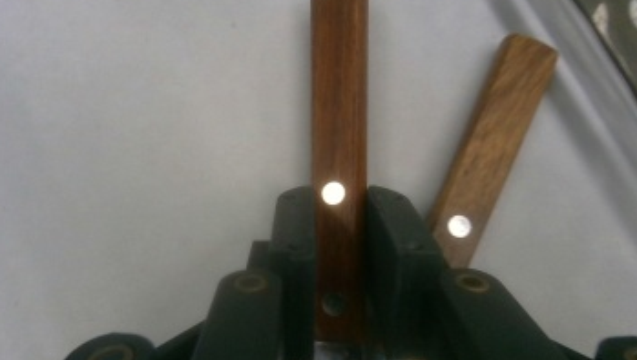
please estimate depth for the spot at (415,291) 70 mm
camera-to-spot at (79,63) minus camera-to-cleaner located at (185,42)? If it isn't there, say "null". null
Estimate the distance that separates the spot at (490,19) and the wooden handle located at (338,90). If it isn't there, say "null". 71 mm
how much further is the spot at (285,86) than the spot at (283,262) from the cam 54 mm
